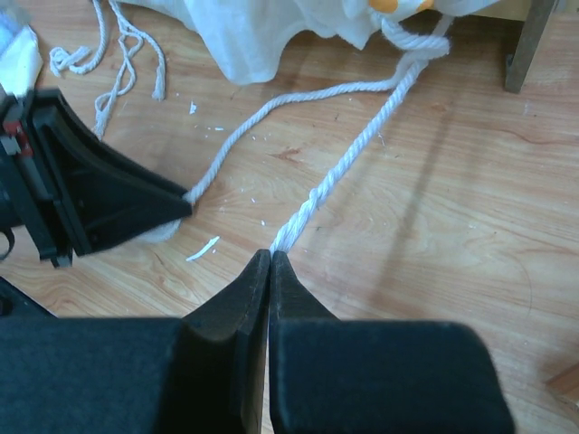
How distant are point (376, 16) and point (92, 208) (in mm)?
209

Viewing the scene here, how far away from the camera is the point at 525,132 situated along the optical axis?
8.42 inches

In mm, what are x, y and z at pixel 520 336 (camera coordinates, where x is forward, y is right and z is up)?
(187, 126, -66)

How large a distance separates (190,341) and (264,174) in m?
0.244

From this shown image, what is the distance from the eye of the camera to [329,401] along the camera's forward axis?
0.029 m

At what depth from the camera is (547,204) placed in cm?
19.9

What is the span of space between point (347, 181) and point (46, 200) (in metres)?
0.193

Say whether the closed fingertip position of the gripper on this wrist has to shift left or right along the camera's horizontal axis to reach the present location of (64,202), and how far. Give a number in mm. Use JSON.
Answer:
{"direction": "left", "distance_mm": 132}

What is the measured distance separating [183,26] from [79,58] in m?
0.148

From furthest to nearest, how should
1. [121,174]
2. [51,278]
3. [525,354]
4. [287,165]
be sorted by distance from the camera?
[51,278], [287,165], [121,174], [525,354]

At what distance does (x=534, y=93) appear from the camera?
21.8cm

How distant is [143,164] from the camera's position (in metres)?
0.331

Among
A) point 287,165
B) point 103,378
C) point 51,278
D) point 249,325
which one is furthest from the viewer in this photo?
point 51,278

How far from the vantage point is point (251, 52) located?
0.224m

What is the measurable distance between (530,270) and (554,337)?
0.035 m

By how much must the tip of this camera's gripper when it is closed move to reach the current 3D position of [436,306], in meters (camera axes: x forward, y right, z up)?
(0.057, 0.095, -0.035)

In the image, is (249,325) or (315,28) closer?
(249,325)

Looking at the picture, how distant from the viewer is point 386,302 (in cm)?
21.8

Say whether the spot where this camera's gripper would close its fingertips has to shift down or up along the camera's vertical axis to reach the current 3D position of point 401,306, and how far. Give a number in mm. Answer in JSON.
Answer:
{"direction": "down", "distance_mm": 37}

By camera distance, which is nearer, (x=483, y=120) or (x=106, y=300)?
(x=483, y=120)

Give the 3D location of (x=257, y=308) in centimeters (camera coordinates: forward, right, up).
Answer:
(8.6, -0.7, -2.3)

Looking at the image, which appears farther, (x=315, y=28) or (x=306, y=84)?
(x=306, y=84)

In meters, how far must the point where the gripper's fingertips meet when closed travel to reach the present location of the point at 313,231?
0.103

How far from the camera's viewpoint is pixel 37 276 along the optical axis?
34.5 cm

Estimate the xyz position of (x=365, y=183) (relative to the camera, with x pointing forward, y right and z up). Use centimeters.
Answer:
(24.4, 5.5, 2.1)

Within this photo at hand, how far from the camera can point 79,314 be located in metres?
0.311

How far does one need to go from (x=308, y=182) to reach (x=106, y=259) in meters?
0.199
